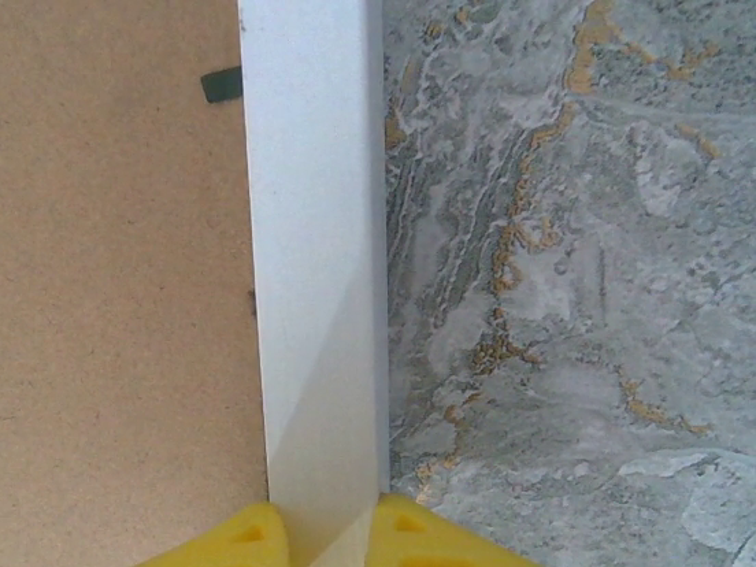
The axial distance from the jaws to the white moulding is 2.1 cm.
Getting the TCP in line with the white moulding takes 0.2 cm to the left and 7.5 cm up.
